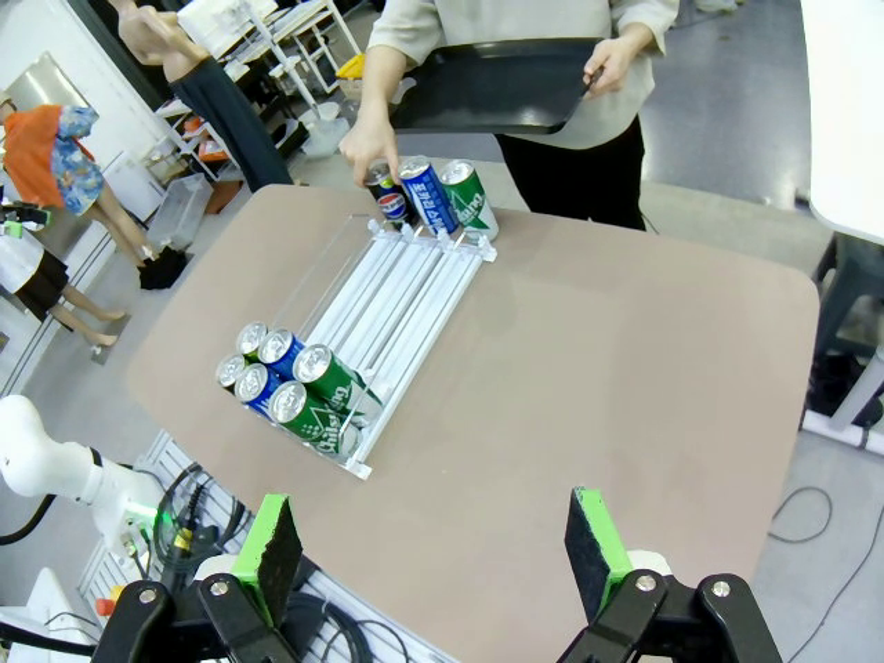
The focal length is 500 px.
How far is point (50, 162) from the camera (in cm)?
193.7
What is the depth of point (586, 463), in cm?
53.2
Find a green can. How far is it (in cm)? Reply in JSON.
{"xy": [462, 183], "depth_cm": 66.6}
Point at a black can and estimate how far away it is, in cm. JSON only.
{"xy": [394, 203], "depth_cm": 79.7}
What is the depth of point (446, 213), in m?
0.771
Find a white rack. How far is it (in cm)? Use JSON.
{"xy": [388, 304], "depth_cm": 76.3}
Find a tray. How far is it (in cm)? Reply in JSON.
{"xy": [522, 86], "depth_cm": 67.0}
